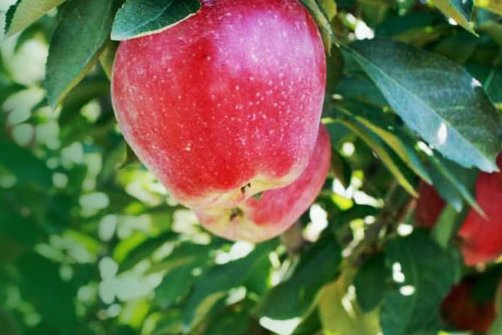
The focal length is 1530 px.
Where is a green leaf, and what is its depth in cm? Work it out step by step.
Location: (435, 100)
Edge pixels: (358, 41), (499, 152)
Span in pixels = sqrt((499 - 358)^2 + (152 - 41)^2) = 179 px
Physical span: about 6.8 cm
Depth = focal length * physical span / span in pixels = 1530 * 6.8 / 179 = 58.1 cm
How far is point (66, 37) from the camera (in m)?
0.553
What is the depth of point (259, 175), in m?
0.549
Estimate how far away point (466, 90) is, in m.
0.582
